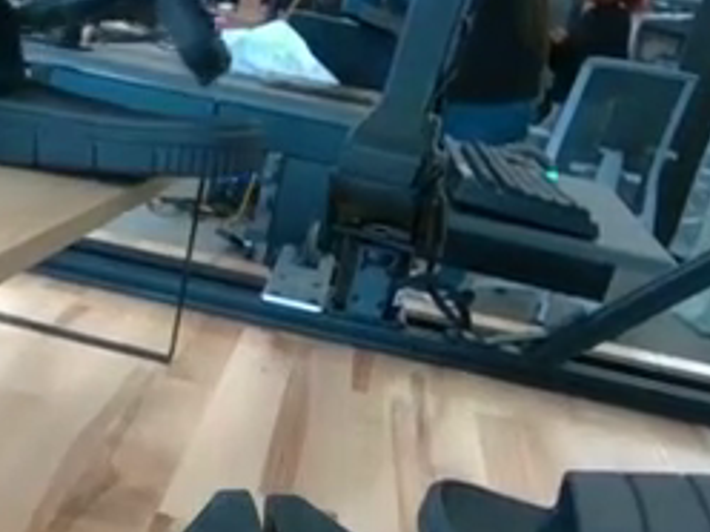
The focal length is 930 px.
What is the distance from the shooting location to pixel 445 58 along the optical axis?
714mm

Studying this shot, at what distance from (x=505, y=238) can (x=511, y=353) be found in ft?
0.309

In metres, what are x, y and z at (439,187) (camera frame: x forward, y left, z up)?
(0.742, -0.061, 0.058)

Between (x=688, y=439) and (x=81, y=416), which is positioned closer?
(x=81, y=416)

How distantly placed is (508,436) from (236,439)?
0.199m

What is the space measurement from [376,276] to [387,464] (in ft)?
0.780

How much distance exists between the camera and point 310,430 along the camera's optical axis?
59.0cm

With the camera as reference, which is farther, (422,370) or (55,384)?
(422,370)

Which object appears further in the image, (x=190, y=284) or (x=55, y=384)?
(x=190, y=284)

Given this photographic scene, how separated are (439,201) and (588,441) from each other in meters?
0.211

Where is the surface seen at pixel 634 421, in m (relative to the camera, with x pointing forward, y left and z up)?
(0.738, -0.206, -0.119)

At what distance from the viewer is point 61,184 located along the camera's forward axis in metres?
0.415

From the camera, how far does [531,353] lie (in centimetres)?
78.5

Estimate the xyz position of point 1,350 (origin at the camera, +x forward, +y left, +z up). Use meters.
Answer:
(0.594, 0.237, -0.055)

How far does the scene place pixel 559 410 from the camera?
2.368 feet

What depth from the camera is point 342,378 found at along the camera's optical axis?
684 mm

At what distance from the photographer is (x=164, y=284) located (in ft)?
2.526

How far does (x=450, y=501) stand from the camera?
1.575 feet

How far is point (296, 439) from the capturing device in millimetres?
575

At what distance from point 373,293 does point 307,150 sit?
0.421 ft

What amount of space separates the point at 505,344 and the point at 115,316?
1.043 feet
